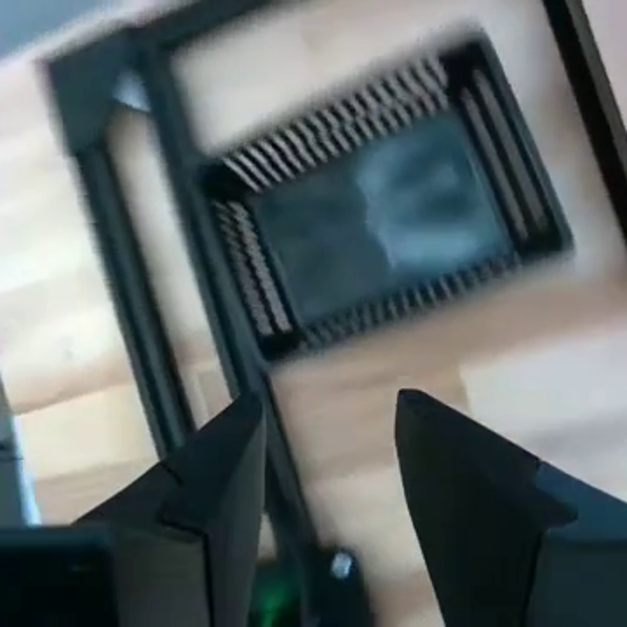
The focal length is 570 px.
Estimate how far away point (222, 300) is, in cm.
32.9
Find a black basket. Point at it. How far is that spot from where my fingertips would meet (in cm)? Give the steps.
Where the fingertips would meet: pixel (329, 417), depth ≈ 11.0 cm
Black basket: pixel (385, 202), depth ≈ 31.7 cm
Forward = object depth − fingertip depth = 31.7 − 11.0 = 20.7 cm
Right of the fingertips ≈ 5.1 cm
Down from the fingertips ≈ -8.4 cm
Straight-line distance = √(forward² + right² + down²) = √(20.7² + 5.1² + (-8.4)²) = 22.9 cm
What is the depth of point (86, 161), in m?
0.343
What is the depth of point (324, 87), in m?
0.323
